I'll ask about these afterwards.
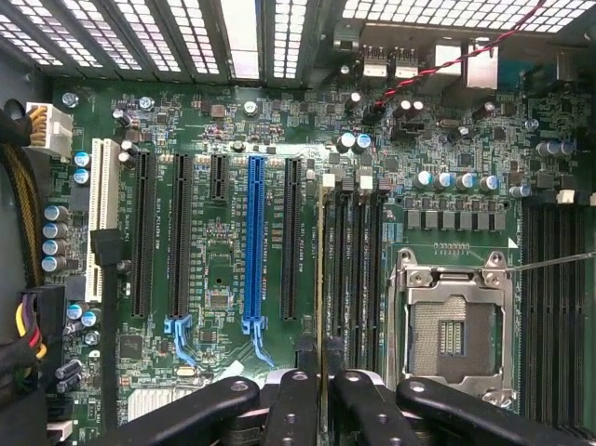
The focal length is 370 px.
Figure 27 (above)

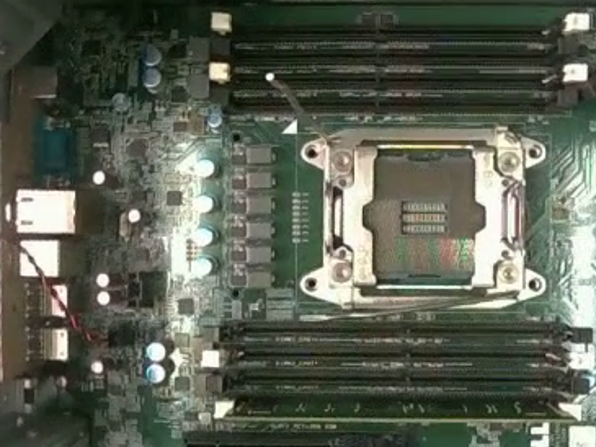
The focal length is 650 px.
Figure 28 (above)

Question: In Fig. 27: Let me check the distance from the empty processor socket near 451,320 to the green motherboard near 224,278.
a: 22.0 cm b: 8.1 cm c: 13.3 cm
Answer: c: 13.3 cm

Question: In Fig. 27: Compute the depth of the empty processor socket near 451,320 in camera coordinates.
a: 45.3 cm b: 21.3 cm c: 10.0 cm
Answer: b: 21.3 cm

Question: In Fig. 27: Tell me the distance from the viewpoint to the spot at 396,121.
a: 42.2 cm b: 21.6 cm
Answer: b: 21.6 cm

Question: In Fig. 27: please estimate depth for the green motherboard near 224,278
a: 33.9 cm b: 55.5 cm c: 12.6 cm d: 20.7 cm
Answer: d: 20.7 cm

